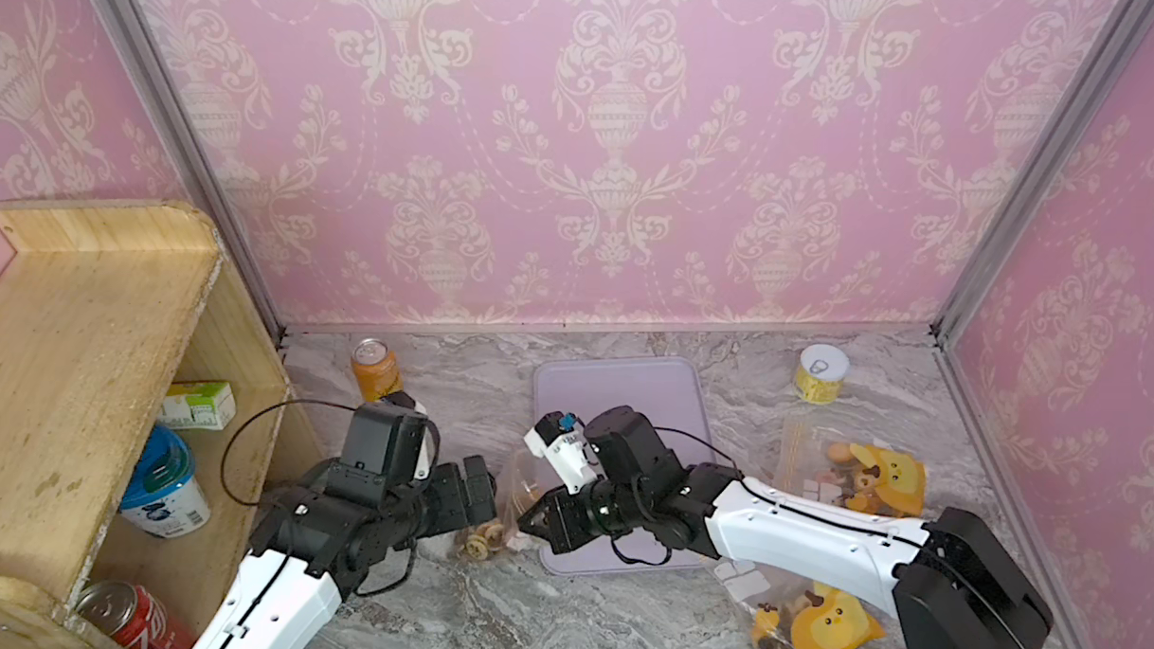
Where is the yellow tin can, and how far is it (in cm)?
(820, 371), 109.4 cm
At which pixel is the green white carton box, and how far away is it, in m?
(187, 404), 0.793 m
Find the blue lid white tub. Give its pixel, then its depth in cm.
(162, 499), 68.3 cm
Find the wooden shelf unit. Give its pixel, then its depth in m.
(112, 407), 0.582 m
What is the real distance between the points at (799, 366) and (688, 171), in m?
0.351
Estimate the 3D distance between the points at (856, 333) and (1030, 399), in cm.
27.9
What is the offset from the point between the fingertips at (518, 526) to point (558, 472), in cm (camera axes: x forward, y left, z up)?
-6.4, -4.8, 7.1
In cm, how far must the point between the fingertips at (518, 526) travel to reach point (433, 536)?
16.3
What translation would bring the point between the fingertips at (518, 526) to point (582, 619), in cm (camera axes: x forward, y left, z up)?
7.5, -7.6, -13.4
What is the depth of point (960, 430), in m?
1.096
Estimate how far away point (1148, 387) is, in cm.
84.7
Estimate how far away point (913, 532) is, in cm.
51.3
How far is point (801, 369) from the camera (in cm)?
111.5
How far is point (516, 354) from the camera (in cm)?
119.3
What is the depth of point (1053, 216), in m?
1.005
